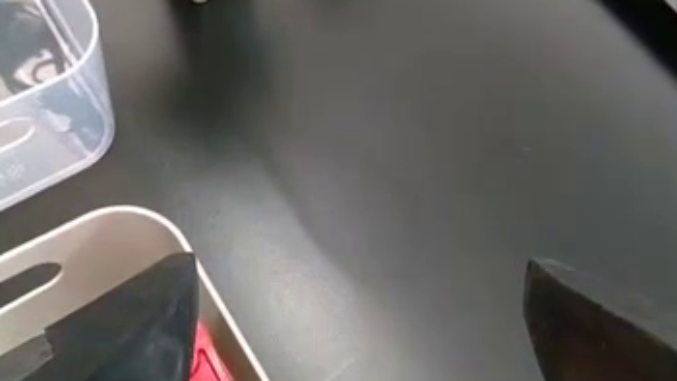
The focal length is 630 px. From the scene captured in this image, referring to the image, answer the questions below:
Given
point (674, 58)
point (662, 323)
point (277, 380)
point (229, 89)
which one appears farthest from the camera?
point (674, 58)

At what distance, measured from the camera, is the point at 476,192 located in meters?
0.323

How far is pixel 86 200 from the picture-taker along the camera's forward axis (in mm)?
296

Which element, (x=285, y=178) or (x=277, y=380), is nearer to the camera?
(x=277, y=380)

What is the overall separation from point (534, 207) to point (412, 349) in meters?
0.098

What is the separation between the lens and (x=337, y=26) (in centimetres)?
35.6

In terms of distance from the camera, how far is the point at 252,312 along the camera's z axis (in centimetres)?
28.4

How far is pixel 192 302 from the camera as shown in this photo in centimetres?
9.8

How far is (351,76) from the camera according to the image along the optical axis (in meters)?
0.342

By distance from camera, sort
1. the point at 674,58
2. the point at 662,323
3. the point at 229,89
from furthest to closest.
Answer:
the point at 674,58 → the point at 229,89 → the point at 662,323

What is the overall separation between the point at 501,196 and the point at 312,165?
98mm

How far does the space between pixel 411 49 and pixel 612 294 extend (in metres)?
0.281

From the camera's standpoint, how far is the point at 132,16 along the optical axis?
0.342 metres

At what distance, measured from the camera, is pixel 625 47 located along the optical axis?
374 millimetres

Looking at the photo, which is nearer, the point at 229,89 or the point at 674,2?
the point at 229,89

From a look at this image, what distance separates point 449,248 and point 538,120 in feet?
0.307

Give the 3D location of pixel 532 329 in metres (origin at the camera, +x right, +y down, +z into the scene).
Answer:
(0.032, 0.023, 0.105)

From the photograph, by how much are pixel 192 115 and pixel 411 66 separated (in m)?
0.123

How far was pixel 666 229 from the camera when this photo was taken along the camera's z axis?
0.328 meters

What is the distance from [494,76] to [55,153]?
23.3 cm

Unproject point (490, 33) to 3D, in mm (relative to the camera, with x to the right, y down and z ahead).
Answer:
(88, -91, 366)

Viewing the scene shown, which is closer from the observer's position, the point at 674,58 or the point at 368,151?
the point at 368,151

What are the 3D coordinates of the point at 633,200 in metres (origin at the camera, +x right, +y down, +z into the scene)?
(0.153, 0.005, 0.332)
